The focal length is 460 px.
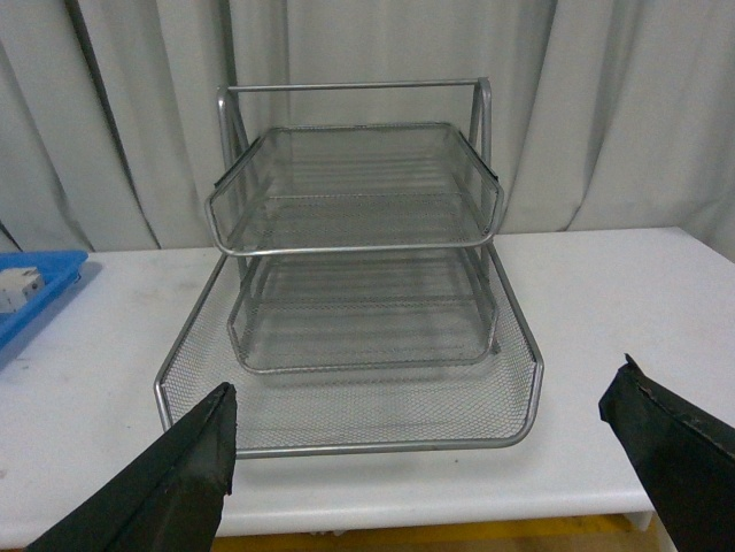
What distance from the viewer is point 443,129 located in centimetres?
67.1

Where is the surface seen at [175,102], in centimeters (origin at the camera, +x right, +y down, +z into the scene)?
(-26.1, -24.1, 61.4)

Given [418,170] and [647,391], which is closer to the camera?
[647,391]

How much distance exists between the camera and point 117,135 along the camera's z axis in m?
0.648

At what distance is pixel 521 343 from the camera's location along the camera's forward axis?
1.076ft

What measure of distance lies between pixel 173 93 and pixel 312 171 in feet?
0.709

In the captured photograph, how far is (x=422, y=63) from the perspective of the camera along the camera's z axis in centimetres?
61.6

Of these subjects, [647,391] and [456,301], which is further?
[456,301]

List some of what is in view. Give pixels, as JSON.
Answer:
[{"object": "rack", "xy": [356, 265]}]

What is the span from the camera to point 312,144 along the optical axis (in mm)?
680

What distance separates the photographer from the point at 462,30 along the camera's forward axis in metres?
0.592

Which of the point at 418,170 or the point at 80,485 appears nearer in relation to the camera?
the point at 80,485

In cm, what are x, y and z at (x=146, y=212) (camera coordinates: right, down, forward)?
(-34.4, -10.7, 70.6)

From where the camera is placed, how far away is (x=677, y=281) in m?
0.625

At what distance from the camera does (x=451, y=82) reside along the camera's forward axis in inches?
22.45

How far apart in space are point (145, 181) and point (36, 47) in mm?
198

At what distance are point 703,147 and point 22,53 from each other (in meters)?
0.931

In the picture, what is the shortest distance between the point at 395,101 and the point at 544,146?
22.6 centimetres
